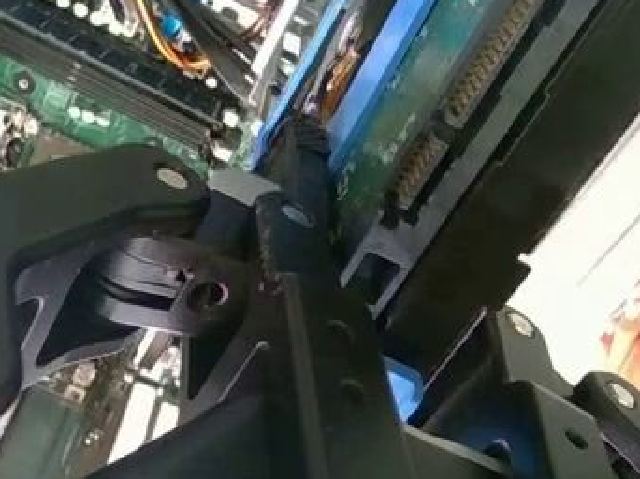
the surface at (45, 446) observed depth (centimetres):
43.7
depth to the surface at (330, 358) (centimetres):
8.4
the surface at (313, 348) distance from lens (centimetres):
8.4
distance from camera to the surface at (590, 58) (centimetres):
10.3
the surface at (55, 204) → the surface at (313, 348) length (centimetres):
3.6
